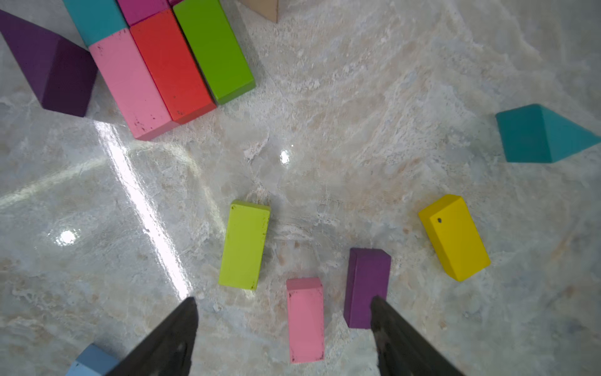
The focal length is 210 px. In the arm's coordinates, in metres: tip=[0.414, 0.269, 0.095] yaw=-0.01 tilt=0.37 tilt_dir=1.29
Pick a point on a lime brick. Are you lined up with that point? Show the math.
Lime brick: pixel (244, 244)
Going straight down, the gripper lands at: (278, 242)
Offset right in the image ≈ -0.026 m
Offset up in the image ≈ 0.005 m
Image right, in the arm's axes = (cos(yaw), sin(yaw)) = (cos(-0.01), sin(-0.01)) = (1.000, -0.010)
Image up, in the arm's axes = (-sin(yaw), cos(yaw)) = (0.010, 1.000)
Move = offset right * image right + offset up * image up = -0.026 * (1.000, -0.010) + 0.005 * (0.010, 1.000) = (-0.026, 0.005) m
Target = tip + move = (0.414, 0.269) + (-0.026, 0.005) = (0.388, 0.274) m
Length of the move = sqrt((-0.026)^2 + 0.005^2) = 0.026 m
Lined up (within 0.02 m)? 0.026 >= 0.02, so no
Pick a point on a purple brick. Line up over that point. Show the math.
Purple brick: pixel (367, 286)
Going straight down, the gripper lands at: (278, 242)
Offset right in the image ≈ 0.071 m
Offset up in the image ≈ -0.030 m
Image right, in the arm's axes = (cos(yaw), sin(yaw)) = (cos(-0.01), sin(-0.01)) = (1.000, -0.010)
Image up, in the arm's axes = (-sin(yaw), cos(yaw)) = (0.010, 1.000)
Move = offset right * image right + offset up * image up = 0.071 * (1.000, -0.010) + (-0.030) * (0.010, 1.000) = (0.071, -0.031) m
Target = tip + move = (0.414, 0.269) + (0.071, -0.031) = (0.485, 0.238) m
Length of the move = sqrt(0.071^2 + (-0.031)^2) = 0.077 m
Lined up to begin with (within 0.02 m)? 0.077 >= 0.02, so no
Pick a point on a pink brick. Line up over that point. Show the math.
Pink brick: pixel (305, 321)
Going straight down, the gripper lands at: (278, 242)
Offset right in the image ≈ 0.022 m
Offset up in the image ≈ -0.056 m
Image right, in the arm's axes = (cos(yaw), sin(yaw)) = (cos(-0.01), sin(-0.01)) = (1.000, -0.010)
Image up, in the arm's axes = (-sin(yaw), cos(yaw)) = (0.010, 1.000)
Move = offset right * image right + offset up * image up = 0.022 * (1.000, -0.010) + (-0.056) * (0.010, 1.000) = (0.021, -0.056) m
Target = tip + move = (0.414, 0.269) + (0.021, -0.056) = (0.435, 0.213) m
Length of the move = sqrt(0.021^2 + (-0.056)^2) = 0.060 m
Lined up to begin with (within 0.02 m)? 0.060 >= 0.02, so no
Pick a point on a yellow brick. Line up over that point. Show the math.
Yellow brick: pixel (454, 237)
Going straight down, the gripper lands at: (278, 242)
Offset right in the image ≈ 0.142 m
Offset up in the image ≈ 0.006 m
Image right, in the arm's axes = (cos(yaw), sin(yaw)) = (cos(-0.01), sin(-0.01)) = (1.000, -0.010)
Image up, in the arm's axes = (-sin(yaw), cos(yaw)) = (0.010, 1.000)
Move = offset right * image right + offset up * image up = 0.142 * (1.000, -0.010) + 0.006 * (0.010, 1.000) = (0.142, 0.005) m
Target = tip + move = (0.414, 0.269) + (0.142, 0.005) = (0.556, 0.274) m
Length of the move = sqrt(0.142^2 + 0.005^2) = 0.142 m
Lined up to begin with (within 0.02 m)? 0.142 >= 0.02, so no
